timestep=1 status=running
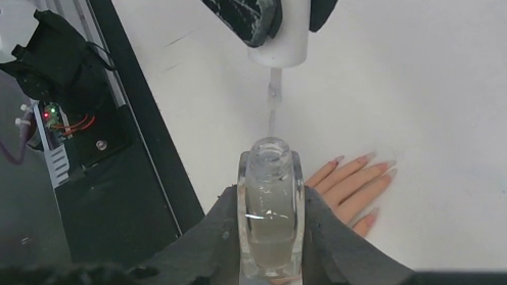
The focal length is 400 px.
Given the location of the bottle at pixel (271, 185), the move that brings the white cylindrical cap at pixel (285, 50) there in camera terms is 0.004 metres left, 0.035 metres down and 0.016 metres forward.
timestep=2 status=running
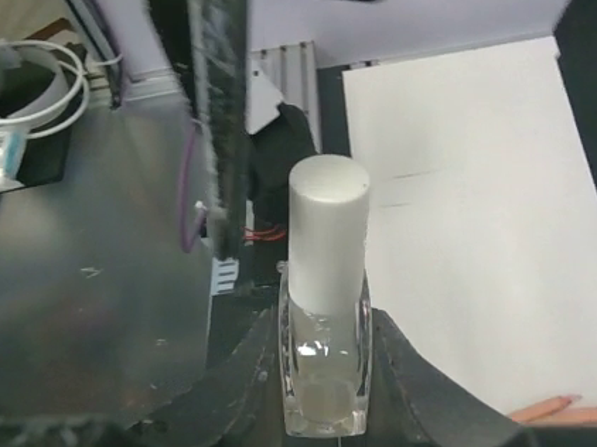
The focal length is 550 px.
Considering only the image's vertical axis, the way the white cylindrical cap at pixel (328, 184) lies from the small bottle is up.
